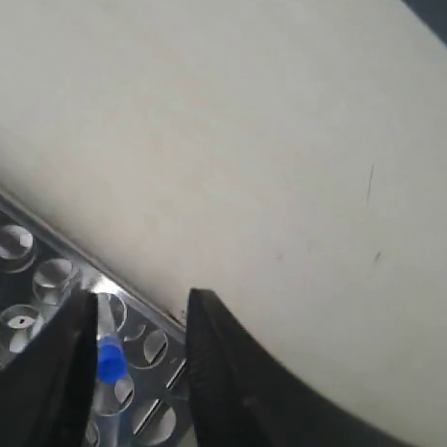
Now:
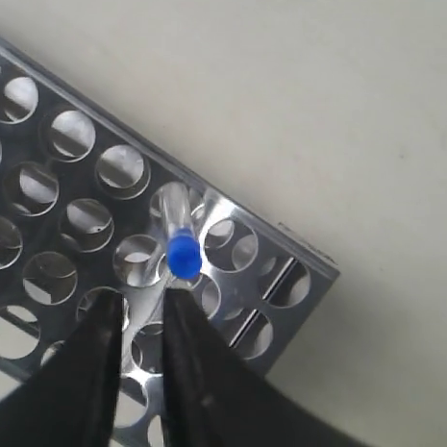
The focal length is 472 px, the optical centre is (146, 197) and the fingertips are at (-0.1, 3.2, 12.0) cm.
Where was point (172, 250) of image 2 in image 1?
[101, 357]
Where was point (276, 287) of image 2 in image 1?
[178, 375]
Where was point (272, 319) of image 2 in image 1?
[174, 407]
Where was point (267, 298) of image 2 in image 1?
[170, 386]
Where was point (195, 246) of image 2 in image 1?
[121, 353]
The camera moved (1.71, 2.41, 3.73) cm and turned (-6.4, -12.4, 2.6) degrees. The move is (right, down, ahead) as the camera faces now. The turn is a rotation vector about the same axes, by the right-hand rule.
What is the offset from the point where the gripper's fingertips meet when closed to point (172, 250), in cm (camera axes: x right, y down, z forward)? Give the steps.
In image 1: (101, 357)
Lens distortion: small
Without the rotation = (101, 357) rotated by (6.4, 12.4, -2.6) degrees = (209, 300)
Parallax in y = 300 - 250 = 50 px
Pixels from centre = 300 - 197 = 103 px
Depth = (focal length * move down - pixels from centre * move ahead) / parallax = (472 * 2.41 - 103 * 3.73) / 50 = (1137.52 - 384.19) / 50 = 753.33 / 50 = 15.1 cm
Right of the camera = (x - centre x) * depth / focal length = (172 - 146) * 15.1 / 472 = 0.8 cm
Down from the camera = (y - centre y) * depth / focal length = (250 - 197) * 15.1 / 472 = 1.7 cm
From the fingertips = (right, down, depth) - fingertips = (0.8, 1.7, 15.1) - (-0.1, 3.2, 12.0) = (0.9, -1.5, 3.1) cm
If I closed now, would that point be between the fingertips? no
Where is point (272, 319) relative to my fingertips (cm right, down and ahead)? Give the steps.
In image 1: (174, 407)
Lens distortion: small
Without the rotation = (174, 407) rotated by (6.4, 12.4, -2.6) degrees = (285, 349)
Parallax in y = 349 - 319 = 30 px
Pixels from centre = 349 - 197 = 152 px
Depth = (focal length * move down - pixels from centre * move ahead) / parallax = (472 * 2.41 - 152 * 3.73) / 30 = (1137.52 - 566.96) / 30 = 570.56 / 30 = 19.0 cm
Right of the camera = (x - centre x) * depth / focal length = (272 - 146) * 19.0 / 472 = 5.1 cm
Down from the camera = (y - centre y) * depth / focal length = (319 - 197) * 19.0 / 472 = 4.9 cm
From the fingertips = (right, down, depth) - fingertips = (5.1, 4.9, 19.0) - (-0.1, 3.2, 12.0) = (5.2, 1.7, 7.0) cm
If I closed now, would that point be between the fingertips? no
